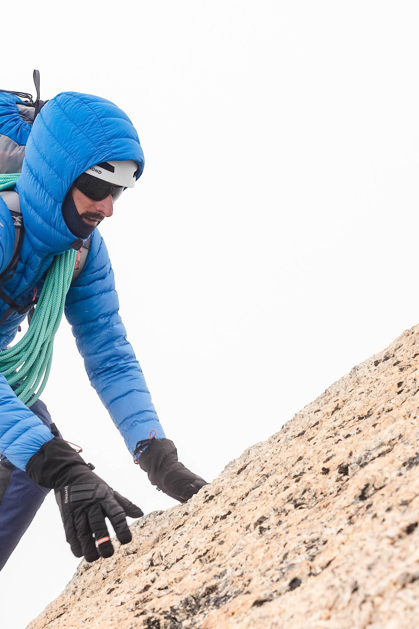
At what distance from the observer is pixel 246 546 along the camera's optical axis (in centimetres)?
285

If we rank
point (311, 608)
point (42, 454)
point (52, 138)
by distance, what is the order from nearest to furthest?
point (311, 608) < point (42, 454) < point (52, 138)

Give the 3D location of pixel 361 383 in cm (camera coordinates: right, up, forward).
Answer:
(70, -33, 405)

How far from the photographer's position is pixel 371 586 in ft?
6.46

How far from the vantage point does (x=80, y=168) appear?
16.1 feet

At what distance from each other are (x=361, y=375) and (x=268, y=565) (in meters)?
1.79

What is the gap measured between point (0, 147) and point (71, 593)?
3058mm

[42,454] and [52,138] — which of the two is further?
[52,138]

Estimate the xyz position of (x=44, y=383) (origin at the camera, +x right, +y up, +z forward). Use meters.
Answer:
(-1.06, -0.44, 5.34)

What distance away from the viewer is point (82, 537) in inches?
153

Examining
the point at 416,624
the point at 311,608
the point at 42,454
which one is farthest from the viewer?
the point at 42,454

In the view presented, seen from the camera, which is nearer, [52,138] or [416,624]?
[416,624]

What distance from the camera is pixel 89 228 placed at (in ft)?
16.7

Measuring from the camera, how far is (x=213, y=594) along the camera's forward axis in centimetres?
264

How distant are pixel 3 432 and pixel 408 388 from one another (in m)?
2.06

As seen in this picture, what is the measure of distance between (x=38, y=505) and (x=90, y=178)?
1991 mm

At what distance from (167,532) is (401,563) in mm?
2053

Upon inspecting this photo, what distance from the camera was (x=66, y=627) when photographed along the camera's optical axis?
10.6 feet

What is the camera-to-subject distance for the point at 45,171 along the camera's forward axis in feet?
16.3

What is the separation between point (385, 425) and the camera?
3131mm

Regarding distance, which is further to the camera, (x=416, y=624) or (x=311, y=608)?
(x=311, y=608)

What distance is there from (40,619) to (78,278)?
2512 mm

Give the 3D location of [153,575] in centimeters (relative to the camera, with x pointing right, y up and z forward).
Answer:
(-22, -103, 323)
